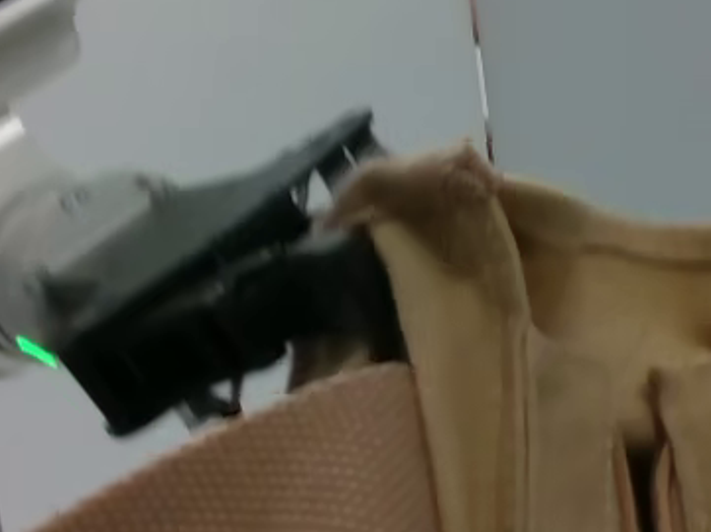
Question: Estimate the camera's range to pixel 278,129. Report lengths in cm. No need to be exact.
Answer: approx. 88 centimetres

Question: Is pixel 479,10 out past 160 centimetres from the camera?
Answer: no

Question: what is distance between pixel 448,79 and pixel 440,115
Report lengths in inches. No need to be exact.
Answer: approx. 1 inch

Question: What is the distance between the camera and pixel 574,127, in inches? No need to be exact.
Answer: approx. 34 inches

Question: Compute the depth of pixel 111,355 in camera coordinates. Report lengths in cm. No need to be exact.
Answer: approx. 22 centimetres

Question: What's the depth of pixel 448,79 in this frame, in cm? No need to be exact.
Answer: approx. 93 centimetres

